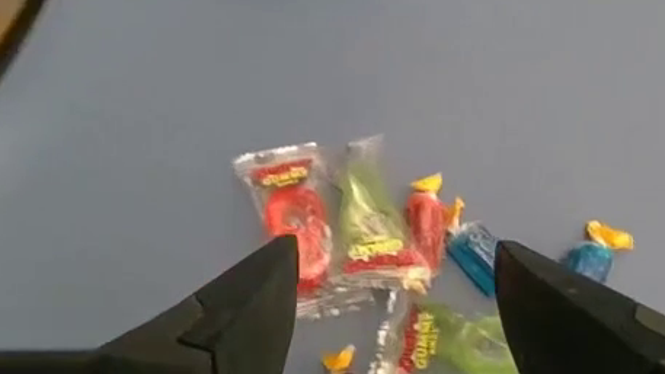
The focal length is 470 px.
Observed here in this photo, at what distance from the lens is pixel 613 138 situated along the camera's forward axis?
8.43 inches

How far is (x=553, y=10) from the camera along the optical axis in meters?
0.251

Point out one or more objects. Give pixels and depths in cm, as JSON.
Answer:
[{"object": "wrappers", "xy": [370, 239], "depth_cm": 18.1}, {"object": "worktop", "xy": [473, 42], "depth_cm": 24.3}]

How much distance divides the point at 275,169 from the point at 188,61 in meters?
0.084

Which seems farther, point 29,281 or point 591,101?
point 591,101

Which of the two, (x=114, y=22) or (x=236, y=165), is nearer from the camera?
(x=236, y=165)

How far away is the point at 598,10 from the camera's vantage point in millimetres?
249

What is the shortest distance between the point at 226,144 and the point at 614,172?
0.180 metres

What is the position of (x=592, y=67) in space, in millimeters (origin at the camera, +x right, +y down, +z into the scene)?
(135, -62, 233)

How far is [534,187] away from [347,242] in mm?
90

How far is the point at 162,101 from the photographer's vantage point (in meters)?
0.236

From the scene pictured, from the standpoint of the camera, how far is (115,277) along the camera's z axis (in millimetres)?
198

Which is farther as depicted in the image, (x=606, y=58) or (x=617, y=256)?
(x=606, y=58)

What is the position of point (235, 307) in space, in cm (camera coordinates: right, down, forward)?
(-1.4, 1.8, 7.1)

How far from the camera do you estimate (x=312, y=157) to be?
215 mm

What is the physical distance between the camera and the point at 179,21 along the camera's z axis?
259 mm

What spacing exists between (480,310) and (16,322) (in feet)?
0.603

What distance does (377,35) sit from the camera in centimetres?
24.8
